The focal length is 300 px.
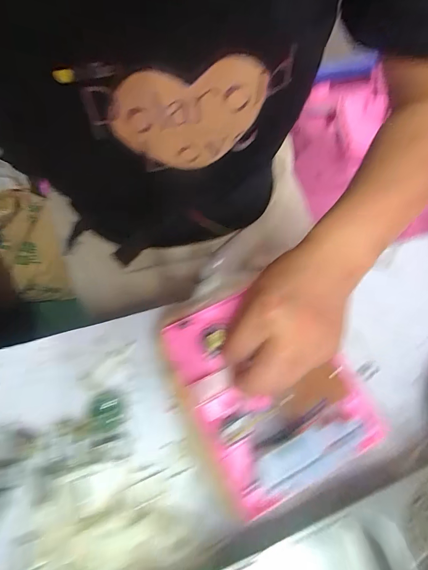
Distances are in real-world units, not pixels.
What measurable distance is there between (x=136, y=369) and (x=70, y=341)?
7.0 cm

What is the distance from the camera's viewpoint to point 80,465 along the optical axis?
0.25 m

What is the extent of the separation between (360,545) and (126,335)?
10.74 inches

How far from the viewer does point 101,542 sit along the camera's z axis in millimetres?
229

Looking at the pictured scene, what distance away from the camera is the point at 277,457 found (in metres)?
0.23

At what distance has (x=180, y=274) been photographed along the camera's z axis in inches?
15.87

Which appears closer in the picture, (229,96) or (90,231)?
(229,96)

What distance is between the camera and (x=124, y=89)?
0.18 meters

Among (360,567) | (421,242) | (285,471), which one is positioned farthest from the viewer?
(421,242)

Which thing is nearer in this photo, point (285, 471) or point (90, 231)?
point (285, 471)

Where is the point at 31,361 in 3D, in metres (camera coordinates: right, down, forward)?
(-0.172, 0.073, 0.284)

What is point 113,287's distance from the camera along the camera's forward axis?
0.40 metres

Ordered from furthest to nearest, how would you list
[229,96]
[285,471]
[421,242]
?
[421,242]
[285,471]
[229,96]

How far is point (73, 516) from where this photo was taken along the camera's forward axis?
23.5 cm

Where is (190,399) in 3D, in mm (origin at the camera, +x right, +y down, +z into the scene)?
(-20, 97, 255)

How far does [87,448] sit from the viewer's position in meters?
0.26

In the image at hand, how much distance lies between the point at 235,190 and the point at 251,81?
0.20m

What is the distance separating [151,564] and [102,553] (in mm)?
43

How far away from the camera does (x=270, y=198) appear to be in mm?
442

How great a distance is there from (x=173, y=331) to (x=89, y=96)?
0.600ft

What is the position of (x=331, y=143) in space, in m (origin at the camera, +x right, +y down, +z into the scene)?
(0.265, -0.319, 0.682)

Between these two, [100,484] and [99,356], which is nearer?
[100,484]

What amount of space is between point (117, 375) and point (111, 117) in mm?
216
